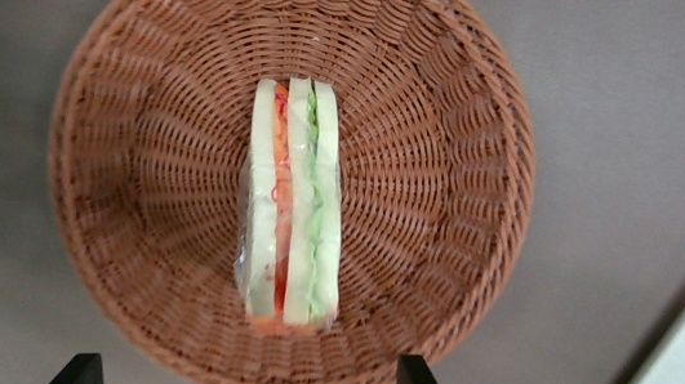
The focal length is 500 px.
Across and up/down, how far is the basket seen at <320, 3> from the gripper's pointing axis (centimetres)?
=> right 3.1, then up 14.9
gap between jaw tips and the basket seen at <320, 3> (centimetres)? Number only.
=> 22.8
